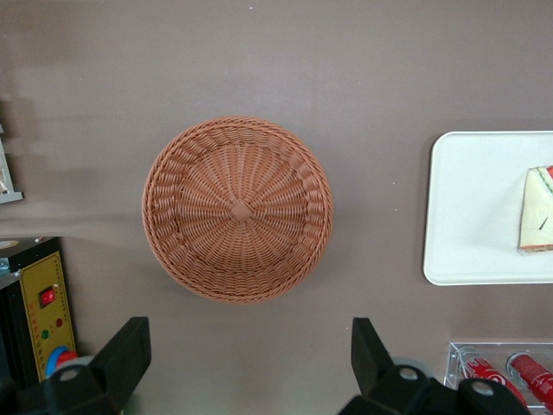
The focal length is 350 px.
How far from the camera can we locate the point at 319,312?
62.3 cm

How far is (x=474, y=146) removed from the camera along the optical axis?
56.8cm

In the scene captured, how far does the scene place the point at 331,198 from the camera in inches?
20.84

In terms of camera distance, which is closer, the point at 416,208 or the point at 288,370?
the point at 416,208

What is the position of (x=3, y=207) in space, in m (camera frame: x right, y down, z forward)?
(-0.464, 0.000, 0.586)

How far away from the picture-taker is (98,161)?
57.2 cm

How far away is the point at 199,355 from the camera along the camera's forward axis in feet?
2.091

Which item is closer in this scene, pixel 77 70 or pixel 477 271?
pixel 77 70

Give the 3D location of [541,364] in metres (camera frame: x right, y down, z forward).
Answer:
(0.505, 0.299, 0.644)

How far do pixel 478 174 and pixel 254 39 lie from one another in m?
0.431

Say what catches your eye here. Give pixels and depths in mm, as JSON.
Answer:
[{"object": "tray", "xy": [473, 208], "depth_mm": 587}]

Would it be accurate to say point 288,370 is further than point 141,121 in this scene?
Yes

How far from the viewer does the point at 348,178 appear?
579mm

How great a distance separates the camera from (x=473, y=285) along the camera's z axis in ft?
2.021

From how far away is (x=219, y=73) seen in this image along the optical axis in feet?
1.799

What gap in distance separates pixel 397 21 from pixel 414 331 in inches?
21.00

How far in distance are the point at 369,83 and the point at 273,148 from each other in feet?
0.612

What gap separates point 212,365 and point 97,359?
1.920 feet
